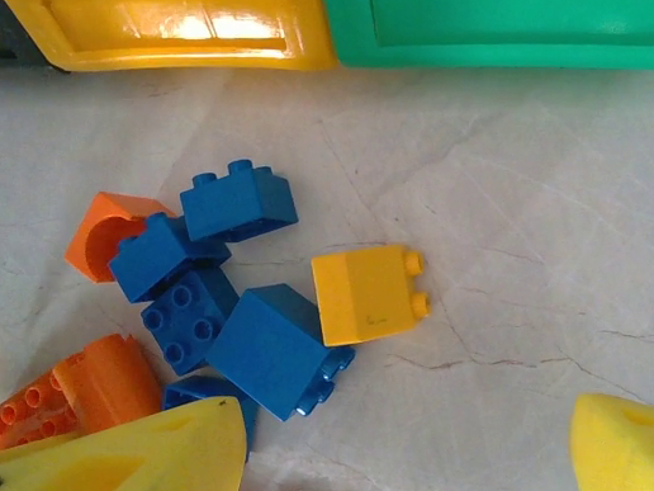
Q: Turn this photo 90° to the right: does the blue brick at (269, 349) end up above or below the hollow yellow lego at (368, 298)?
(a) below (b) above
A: (b) above
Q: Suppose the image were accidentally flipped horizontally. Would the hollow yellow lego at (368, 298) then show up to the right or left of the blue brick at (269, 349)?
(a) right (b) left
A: (b) left
